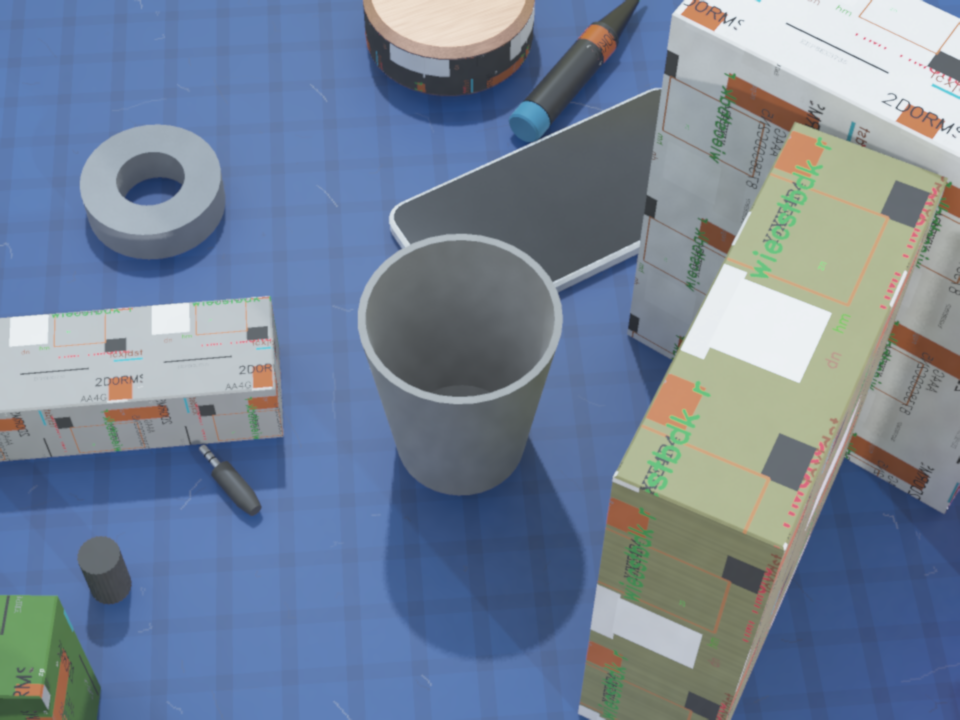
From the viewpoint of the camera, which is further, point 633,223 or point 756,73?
point 633,223

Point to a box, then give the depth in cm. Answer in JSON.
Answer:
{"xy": [751, 430], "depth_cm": 52.9}

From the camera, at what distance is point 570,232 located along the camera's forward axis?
31.64 inches

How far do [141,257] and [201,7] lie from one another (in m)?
0.16

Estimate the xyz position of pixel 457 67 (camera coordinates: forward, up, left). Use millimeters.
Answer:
(836, 142, 11)

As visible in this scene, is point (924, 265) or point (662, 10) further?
point (662, 10)

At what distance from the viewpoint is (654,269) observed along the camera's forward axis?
73.2cm

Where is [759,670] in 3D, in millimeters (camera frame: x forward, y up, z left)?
(696, -125, -113)

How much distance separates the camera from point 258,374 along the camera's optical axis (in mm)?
722

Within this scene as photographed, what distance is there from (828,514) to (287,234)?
0.919ft

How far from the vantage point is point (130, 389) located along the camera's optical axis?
2.355 ft

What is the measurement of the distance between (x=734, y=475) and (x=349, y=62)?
0.42m

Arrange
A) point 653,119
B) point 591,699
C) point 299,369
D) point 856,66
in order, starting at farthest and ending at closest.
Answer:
1. point 653,119
2. point 299,369
3. point 591,699
4. point 856,66

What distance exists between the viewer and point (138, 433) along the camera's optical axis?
2.419ft

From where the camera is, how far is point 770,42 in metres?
0.60

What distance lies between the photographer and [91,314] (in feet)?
2.42

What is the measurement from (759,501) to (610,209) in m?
0.32

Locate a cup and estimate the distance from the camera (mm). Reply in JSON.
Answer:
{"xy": [460, 347], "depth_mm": 744}

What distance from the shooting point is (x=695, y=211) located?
26.96 inches
